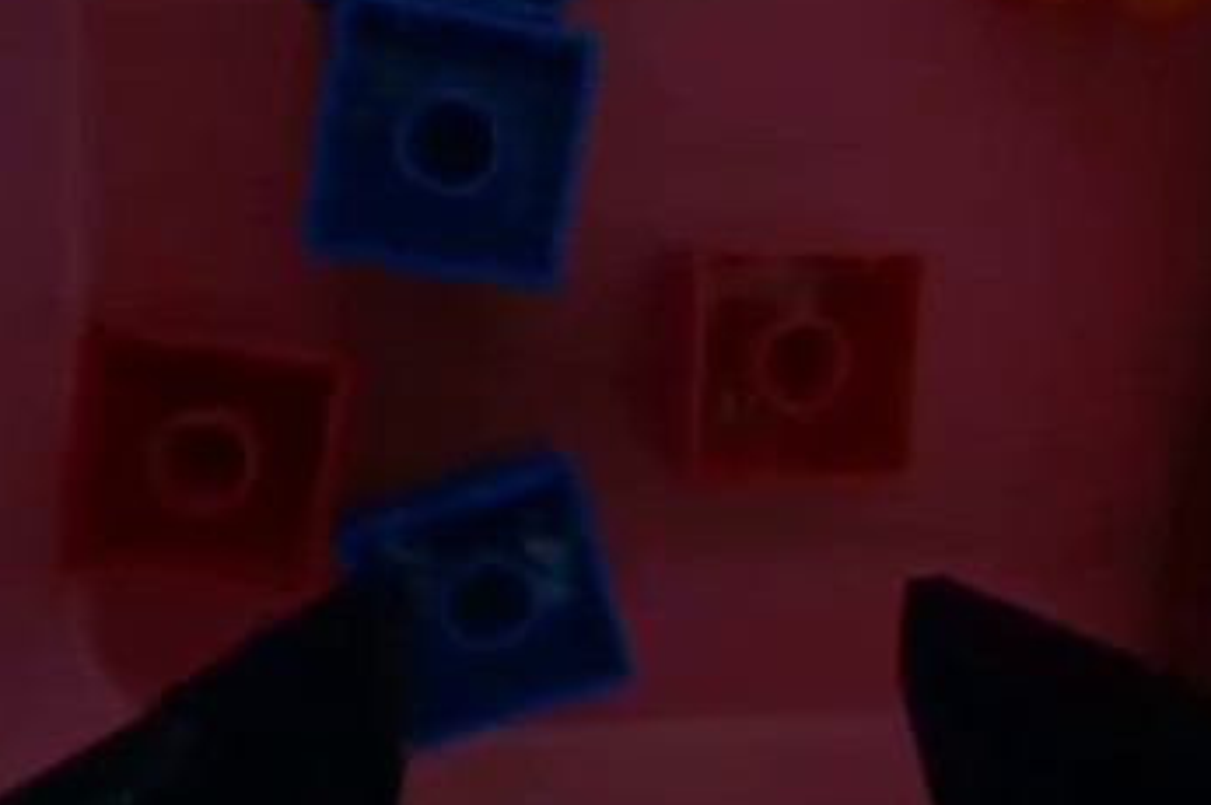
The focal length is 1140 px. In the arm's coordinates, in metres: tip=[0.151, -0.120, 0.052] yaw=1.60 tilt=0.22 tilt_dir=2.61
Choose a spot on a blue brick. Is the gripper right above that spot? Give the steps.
Blue brick: at (456, 92)
Going straight down, the gripper lands at: (605, 501)
Error right in the picture: about -0.019 m
Error up in the picture: about 0.052 m
Picture right, in the arm's axes = (cos(yaw), sin(yaw)) = (cos(1.60), sin(1.60)) = (-0.029, 1.000)
Picture up, in the arm's axes = (-sin(yaw), cos(yaw)) = (-1.000, -0.029)
Move = error right * picture right + error up * picture up = -0.019 * (-0.029, 1.000) + 0.052 * (-1.000, -0.029) = (-0.051, -0.021) m
Target = tip + move = (0.151, -0.120) + (-0.051, -0.021) = (0.100, -0.141) m
Length of the move = sqrt((-0.051)^2 + (-0.021)^2) = 0.055 m
Lined up (within 0.02 m)? 0.055 >= 0.02, so no
